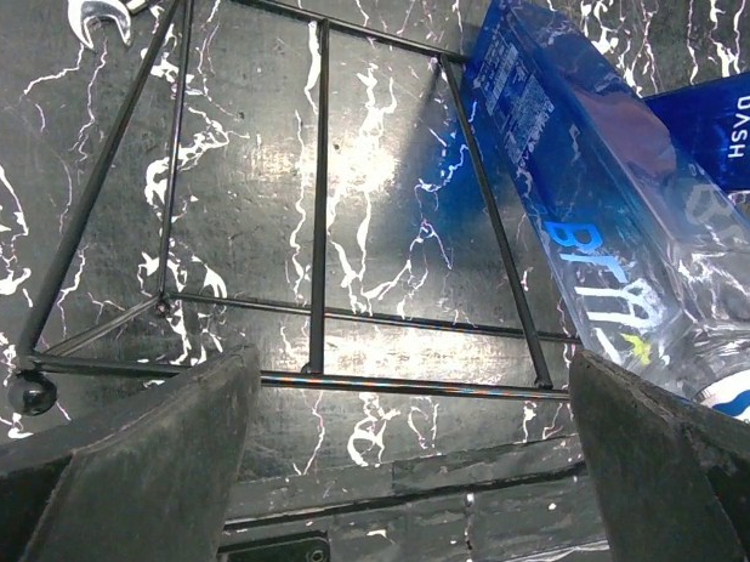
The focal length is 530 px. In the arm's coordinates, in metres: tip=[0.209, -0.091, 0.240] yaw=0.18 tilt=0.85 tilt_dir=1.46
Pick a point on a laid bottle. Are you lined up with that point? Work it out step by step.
Laid bottle: at (677, 288)
Where the gripper would land, going straight down: (313, 298)
Offset right in the picture ≈ 0.096 m
Offset up in the picture ≈ 0.019 m
Picture right, in the arm's axes = (cos(yaw), sin(yaw)) = (cos(0.18), sin(0.18)) = (0.984, 0.179)
Picture up, in the arm's axes = (-sin(yaw), cos(yaw)) = (-0.179, 0.984)
Move = offset right × picture right + offset up × picture up = 0.096 × (0.984, 0.179) + 0.019 × (-0.179, 0.984) = (0.091, 0.036) m
New position = tip + move = (0.209, -0.091) + (0.091, 0.036) = (0.300, -0.055) m
Length of the move = √(0.091² + 0.036²) = 0.098 m
Lined up (within 0.02 m)? 0.098 ≥ 0.02, so no
